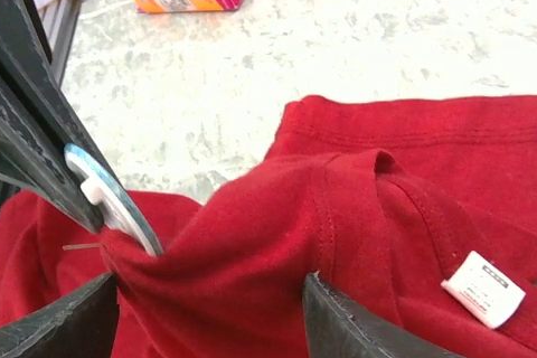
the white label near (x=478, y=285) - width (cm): 2.5
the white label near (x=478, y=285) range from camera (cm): 17.2
